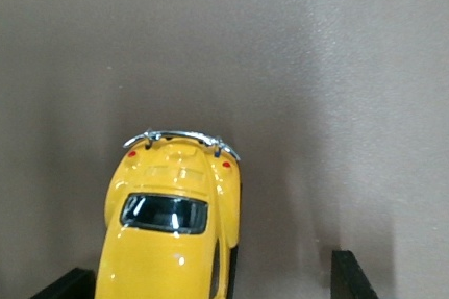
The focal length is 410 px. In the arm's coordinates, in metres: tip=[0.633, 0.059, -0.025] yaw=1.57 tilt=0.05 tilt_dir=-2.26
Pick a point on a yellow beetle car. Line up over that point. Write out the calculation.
Yellow beetle car: at (167, 268)
Where the gripper would land: (213, 258)
Offset right in the picture ≈ -0.007 m
Offset up in the picture ≈ 0.020 m (measured in the arm's xy plane; from this camera angle, the point appears below the landing spot)
Picture right, in the arm's axes = (cos(yaw), sin(yaw)) = (cos(1.57), sin(1.57)) = (0.001, 1.000)
Picture up, in the arm's axes = (-sin(yaw), cos(yaw)) = (-1.000, 0.001)
Move = offset right × picture right + offset up × picture up = -0.007 × (0.001, 1.000) + 0.020 × (-1.000, 0.001) = (-0.020, -0.007) m
Target = tip + move = (0.633, 0.059) + (-0.020, -0.007) = (0.613, 0.052) m
Distance to move = √((-0.020)² + (-0.007)²) = 0.021 m
Lined up before the move (within 0.02 m)? 0.021 ≥ 0.02, so no
